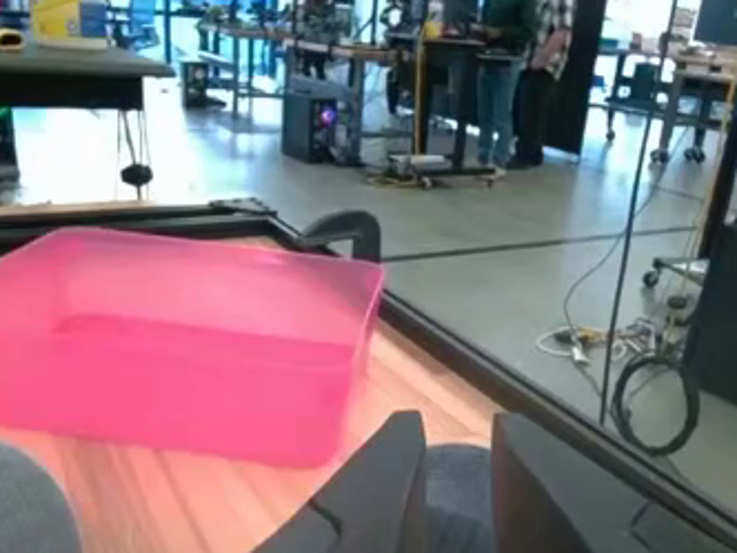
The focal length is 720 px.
> Tell me which of the surface at column 149, row 423 and the surface at column 187, row 158 sits nearer to the lens.
A. the surface at column 187, row 158
B. the surface at column 149, row 423
B.
> Between the surface at column 329, row 165 and the surface at column 540, row 181, how far is it?
A. 2.49 m
B. 1.47 m
B.
> Which object, the surface at column 89, row 431 or the surface at column 613, row 96, has more distance to the camera?
A. the surface at column 89, row 431
B. the surface at column 613, row 96
B.
> Tell me the distance from the viewpoint to the surface at column 360, row 49.
A. 2.82 m
B. 1.13 m
C. 4.45 m
D. 1.79 m
C.
> Please tell me the depth of the surface at column 540, row 181 as seen from the camera.
A. 1.21 m
B. 1.94 m
C. 5.03 m
D. 3.12 m
C.
